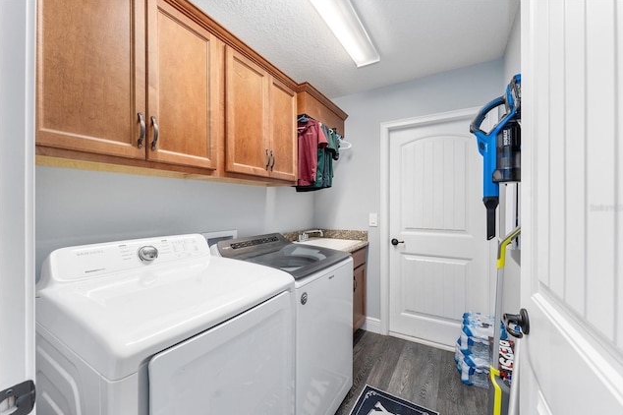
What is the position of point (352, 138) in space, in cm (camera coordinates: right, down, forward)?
(46, -78, 282)

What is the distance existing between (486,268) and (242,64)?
2578mm

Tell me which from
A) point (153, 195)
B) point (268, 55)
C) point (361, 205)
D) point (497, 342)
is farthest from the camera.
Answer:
point (361, 205)

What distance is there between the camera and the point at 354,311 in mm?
2470

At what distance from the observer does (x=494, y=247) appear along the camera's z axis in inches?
85.5

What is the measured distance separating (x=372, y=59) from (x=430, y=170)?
1161 millimetres

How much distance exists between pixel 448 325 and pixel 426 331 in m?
0.22

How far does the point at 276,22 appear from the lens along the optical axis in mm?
1695

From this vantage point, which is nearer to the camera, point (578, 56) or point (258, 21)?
point (578, 56)

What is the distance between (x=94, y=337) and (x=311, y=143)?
1.85 metres

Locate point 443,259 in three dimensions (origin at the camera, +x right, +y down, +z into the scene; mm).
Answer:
(1292, 505, 2440)

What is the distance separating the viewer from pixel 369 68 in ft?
7.45

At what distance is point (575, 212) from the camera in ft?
1.45

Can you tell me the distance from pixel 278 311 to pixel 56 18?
1.31 metres

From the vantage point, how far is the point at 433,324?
2.45 m

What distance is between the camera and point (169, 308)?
2.47 ft

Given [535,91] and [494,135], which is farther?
[494,135]

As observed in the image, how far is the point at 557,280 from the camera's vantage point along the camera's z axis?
0.52 m

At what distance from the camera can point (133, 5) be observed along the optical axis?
1.06 meters

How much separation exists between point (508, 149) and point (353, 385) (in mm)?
1851

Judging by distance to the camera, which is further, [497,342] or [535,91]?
[497,342]

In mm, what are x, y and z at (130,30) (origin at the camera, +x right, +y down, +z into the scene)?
(-762, -741, 1045)

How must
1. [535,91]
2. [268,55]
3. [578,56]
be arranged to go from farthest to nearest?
[268,55], [535,91], [578,56]
